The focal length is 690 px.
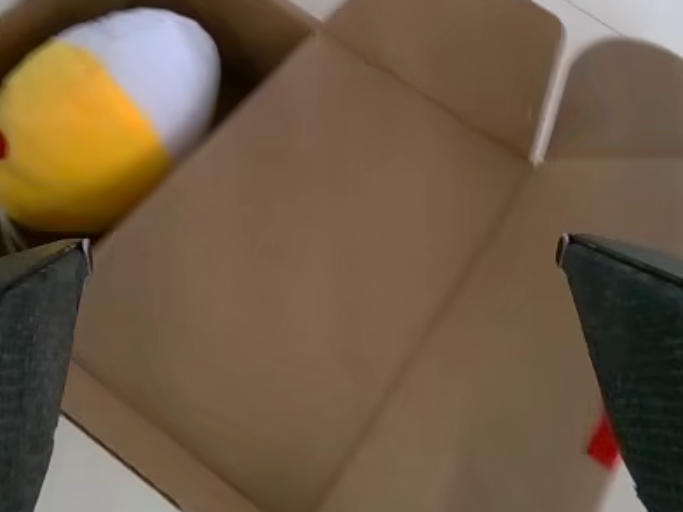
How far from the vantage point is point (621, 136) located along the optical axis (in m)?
0.259

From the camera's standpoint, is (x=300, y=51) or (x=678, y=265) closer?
(x=678, y=265)

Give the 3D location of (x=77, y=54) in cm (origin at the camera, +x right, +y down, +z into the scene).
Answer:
(-8.2, -6.2, 20.3)

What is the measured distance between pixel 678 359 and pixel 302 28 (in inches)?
8.69

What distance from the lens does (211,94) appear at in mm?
233

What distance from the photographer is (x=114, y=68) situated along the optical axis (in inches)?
8.06

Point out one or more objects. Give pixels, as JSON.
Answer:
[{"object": "red tape", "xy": [601, 444]}]

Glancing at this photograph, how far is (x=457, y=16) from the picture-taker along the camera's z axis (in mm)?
256

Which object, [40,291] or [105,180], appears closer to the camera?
[40,291]

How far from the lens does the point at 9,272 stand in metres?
0.079

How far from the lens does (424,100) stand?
280mm

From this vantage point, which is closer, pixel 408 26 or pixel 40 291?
pixel 40 291

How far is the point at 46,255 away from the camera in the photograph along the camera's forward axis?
9.1cm

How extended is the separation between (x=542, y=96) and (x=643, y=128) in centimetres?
3.8

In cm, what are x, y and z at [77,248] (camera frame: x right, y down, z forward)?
(-3.9, -0.1, 10.0)

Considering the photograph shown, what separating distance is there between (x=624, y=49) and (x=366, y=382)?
0.151m

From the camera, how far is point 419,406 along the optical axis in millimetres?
231
